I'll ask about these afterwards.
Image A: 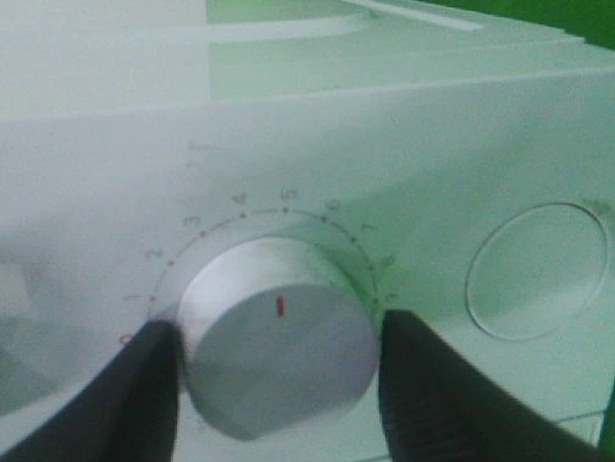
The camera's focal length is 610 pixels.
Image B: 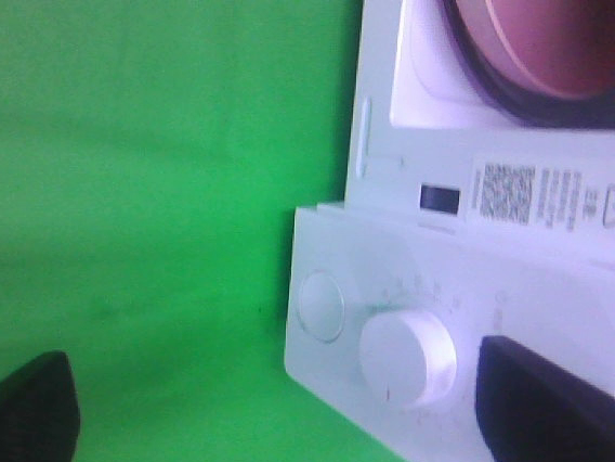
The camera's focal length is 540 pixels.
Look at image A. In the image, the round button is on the right.
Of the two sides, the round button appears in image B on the right.
